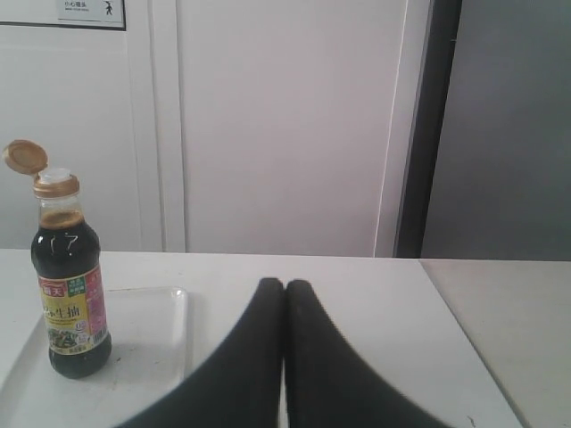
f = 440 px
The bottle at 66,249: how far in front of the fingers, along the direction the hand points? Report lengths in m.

Approximately 0.310 m

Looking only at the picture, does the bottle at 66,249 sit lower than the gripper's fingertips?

No

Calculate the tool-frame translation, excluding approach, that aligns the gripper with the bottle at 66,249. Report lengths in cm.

Left: 22.0 cm and down: 14.0 cm

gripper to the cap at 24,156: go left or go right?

Left

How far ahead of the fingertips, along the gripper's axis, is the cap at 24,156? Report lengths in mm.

Approximately 328 mm

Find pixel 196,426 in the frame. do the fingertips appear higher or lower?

Higher

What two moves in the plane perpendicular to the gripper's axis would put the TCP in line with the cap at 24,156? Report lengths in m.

Left: 0.253 m and down: 0.046 m

